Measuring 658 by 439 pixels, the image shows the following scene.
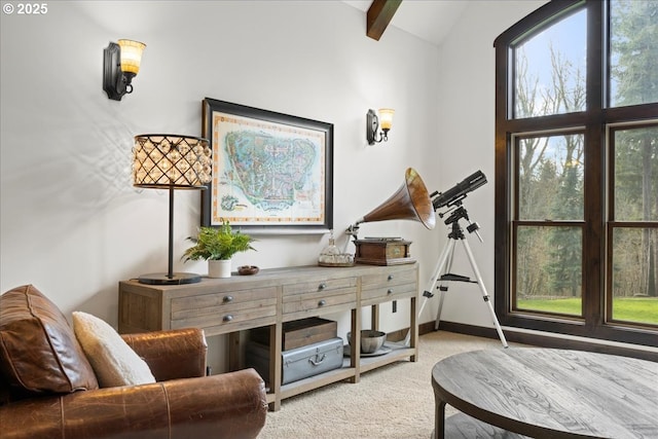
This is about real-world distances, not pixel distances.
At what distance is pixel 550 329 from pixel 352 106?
2548 millimetres

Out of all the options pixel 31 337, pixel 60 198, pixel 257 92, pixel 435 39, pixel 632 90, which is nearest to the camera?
pixel 31 337

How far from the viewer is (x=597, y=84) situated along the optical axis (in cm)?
421

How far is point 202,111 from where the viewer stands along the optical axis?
123 inches

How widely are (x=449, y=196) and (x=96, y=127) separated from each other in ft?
9.15

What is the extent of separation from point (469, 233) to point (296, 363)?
2.45 metres

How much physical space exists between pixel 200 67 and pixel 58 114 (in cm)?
90

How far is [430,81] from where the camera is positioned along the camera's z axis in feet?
16.6

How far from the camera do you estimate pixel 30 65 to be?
2.44 metres

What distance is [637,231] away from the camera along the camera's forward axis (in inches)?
161

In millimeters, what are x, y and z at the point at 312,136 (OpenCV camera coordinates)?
(-124, -609, 3783)

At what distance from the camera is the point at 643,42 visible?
406cm

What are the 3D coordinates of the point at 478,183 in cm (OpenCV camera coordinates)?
(123, -29, 423)

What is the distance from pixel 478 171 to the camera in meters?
4.44

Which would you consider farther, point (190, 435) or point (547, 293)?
point (547, 293)

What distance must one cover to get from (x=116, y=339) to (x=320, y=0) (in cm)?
304

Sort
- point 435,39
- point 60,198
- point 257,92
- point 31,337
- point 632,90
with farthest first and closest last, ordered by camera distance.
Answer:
1. point 435,39
2. point 632,90
3. point 257,92
4. point 60,198
5. point 31,337

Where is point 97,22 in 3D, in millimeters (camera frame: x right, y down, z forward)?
(-1195, -1017, 2664)

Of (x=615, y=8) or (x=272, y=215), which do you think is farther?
(x=615, y=8)

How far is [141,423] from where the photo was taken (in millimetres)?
1374

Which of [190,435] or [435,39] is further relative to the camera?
[435,39]

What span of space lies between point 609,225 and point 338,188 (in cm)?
222

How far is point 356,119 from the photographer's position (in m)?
4.22
